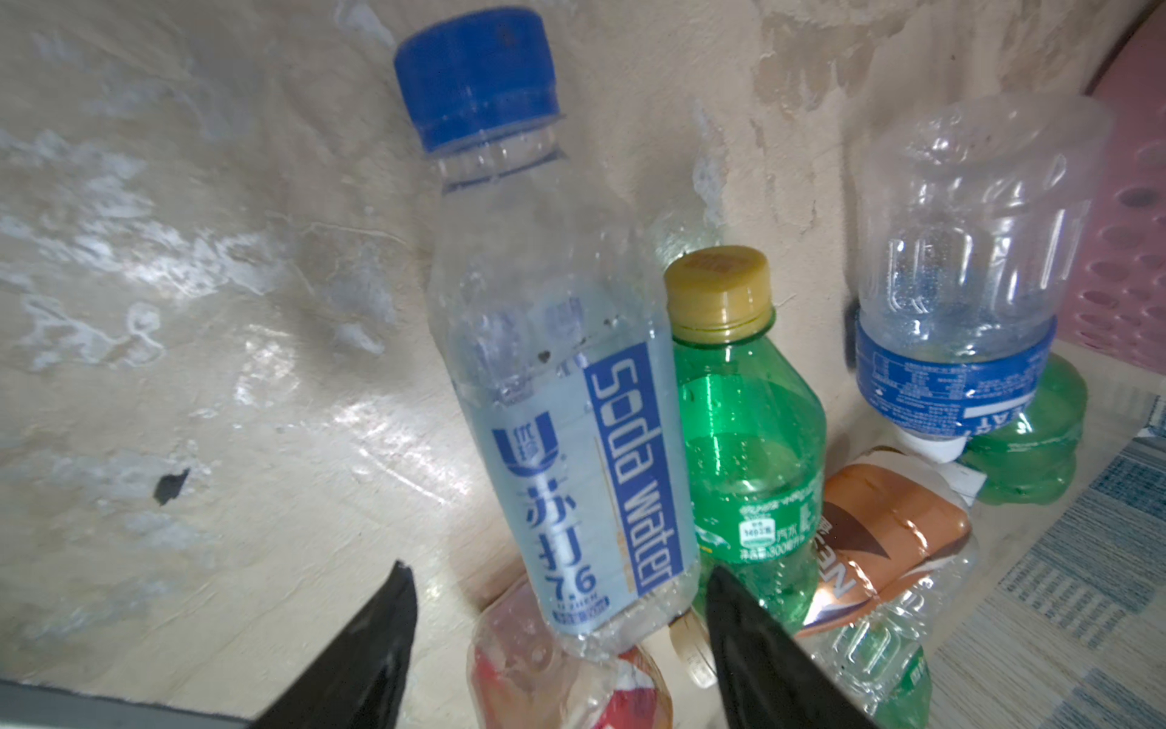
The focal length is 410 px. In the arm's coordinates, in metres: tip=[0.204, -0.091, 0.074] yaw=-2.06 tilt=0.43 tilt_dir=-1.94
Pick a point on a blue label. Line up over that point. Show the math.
Blue label: pixel (621, 388)
Going straight down, the gripper lands at: (542, 557)
Error right in the image ≈ 0.021 m
Error up in the image ≈ 0.039 m
Image right, in the arm's axes = (cos(yaw), sin(yaw)) = (cos(-2.06), sin(-2.06)) = (-0.470, -0.883)
Image up, in the arm's axes = (-sin(yaw), cos(yaw)) = (0.883, -0.470)
Move = error right × image right + error up × image up = 0.021 × (-0.470, -0.883) + 0.039 × (0.883, -0.470) = (0.025, -0.037) m
New position = tip + move = (0.204, -0.091) + (0.025, -0.037) = (0.229, -0.128) m
Length of the move = √(0.025² + (-0.037)²) = 0.045 m
Lined up to begin with (within 0.02 m)? 0.045 ≥ 0.02, so no
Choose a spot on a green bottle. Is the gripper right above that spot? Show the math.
Green bottle: pixel (750, 408)
Going straight down, the gripper lands at: (542, 557)
Error right in the image ≈ 0.069 m
Error up in the image ≈ 0.021 m
Image right, in the arm's axes = (cos(yaw), sin(yaw)) = (cos(-2.06), sin(-2.06)) = (-0.470, -0.883)
Image up, in the arm's axes = (-sin(yaw), cos(yaw)) = (0.883, -0.470)
Move = error right × image right + error up × image up = 0.069 × (-0.470, -0.883) + 0.021 × (0.883, -0.470) = (-0.014, -0.071) m
New position = tip + move = (0.204, -0.091) + (-0.014, -0.071) = (0.190, -0.162) m
Length of the move = √((-0.014)² + (-0.071)²) = 0.072 m
Lined up (within 0.02 m)? 0.072 ≥ 0.02, so no
